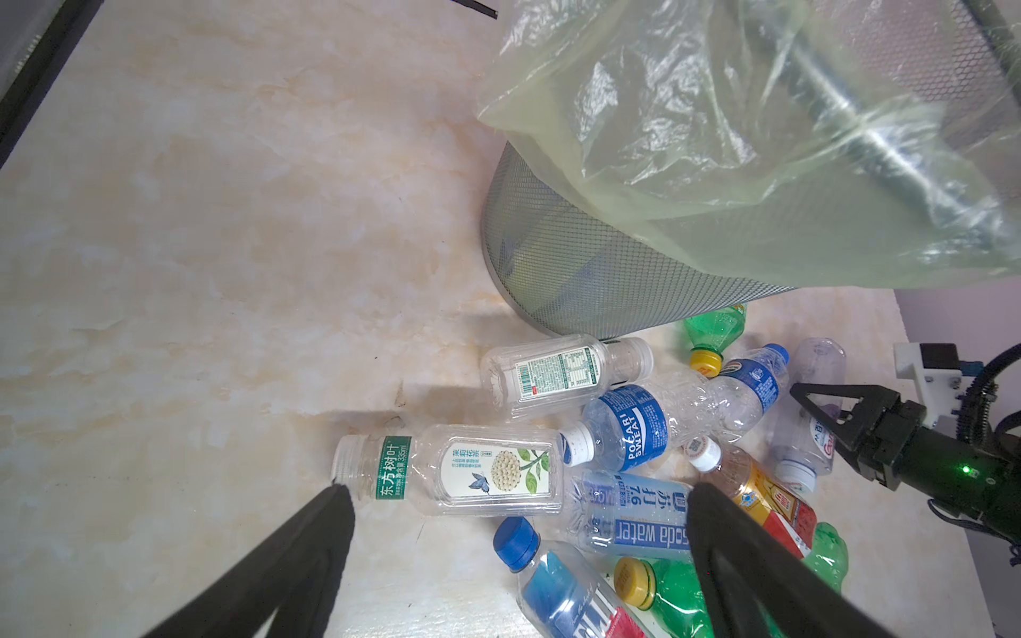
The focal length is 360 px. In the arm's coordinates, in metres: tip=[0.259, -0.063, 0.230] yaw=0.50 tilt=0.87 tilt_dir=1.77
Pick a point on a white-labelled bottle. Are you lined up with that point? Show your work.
White-labelled bottle: pixel (544, 377)
Spot straight below the gripper: (432, 471)
Offset right in the picture ≈ 0.083 m
Offset up in the picture ≈ 0.063 m
Picture right, in the arm's axes = (cos(yaw), sin(yaw)) = (cos(0.50), sin(0.50)) = (0.878, 0.479)
Picture up, in the arm's axes = (-sin(yaw), cos(yaw)) = (-0.479, 0.878)
Move = offset right · picture right + offset up · picture up = 0.083 · (0.878, 0.479) + 0.063 · (-0.479, 0.878) = (0.043, 0.095) m
Target = tip + move = (0.259, -0.063) + (0.043, 0.095) = (0.302, 0.032) m
Length of the move = √(0.043² + 0.095²) = 0.104 m
Lined up (within 0.02 m)? 0.104 ≥ 0.02, so no
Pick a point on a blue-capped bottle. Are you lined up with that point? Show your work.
Blue-capped bottle: pixel (572, 605)
Spot straight below the gripper: (432, 471)
Offset right in the picture ≈ 0.103 m
Offset up in the picture ≈ -0.084 m
Picture right, in the arm's axes = (cos(yaw), sin(yaw)) = (cos(0.50), sin(0.50)) = (0.878, 0.479)
Picture up, in the arm's axes = (-sin(yaw), cos(yaw)) = (-0.479, 0.878)
Move = offset right · picture right + offset up · picture up = 0.103 · (0.878, 0.479) + (-0.084) · (-0.479, 0.878) = (0.131, -0.024) m
Target = tip + move = (0.259, -0.063) + (0.131, -0.024) = (0.390, -0.087) m
Length of the move = √(0.131² + (-0.024)²) = 0.133 m
Lined up (within 0.02 m)? 0.133 ≥ 0.02, so no
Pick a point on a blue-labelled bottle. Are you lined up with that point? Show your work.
Blue-labelled bottle: pixel (650, 417)
Spot straight below the gripper: (432, 471)
Offset right in the picture ≈ 0.180 m
Offset up in the picture ≈ 0.035 m
Picture right, in the arm's axes = (cos(yaw), sin(yaw)) = (cos(0.50), sin(0.50)) = (0.878, 0.479)
Picture up, in the arm's axes = (-sin(yaw), cos(yaw)) = (-0.479, 0.878)
Move = offset right · picture right + offset up · picture up = 0.180 · (0.878, 0.479) + 0.035 · (-0.479, 0.878) = (0.141, 0.117) m
Target = tip + move = (0.259, -0.063) + (0.141, 0.117) = (0.400, 0.054) m
Length of the move = √(0.141² + 0.117²) = 0.183 m
Lined up (within 0.02 m)? 0.183 ≥ 0.02, so no
